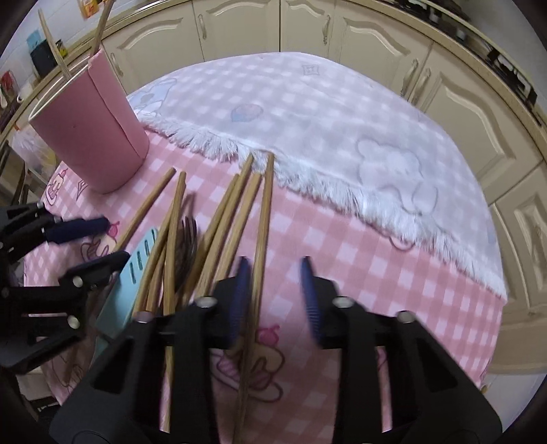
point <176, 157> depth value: 0.163 metres.
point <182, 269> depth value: 0.118 metres.
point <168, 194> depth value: 0.149 metres.
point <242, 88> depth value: 0.199 metres.
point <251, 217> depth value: 0.140 metres.
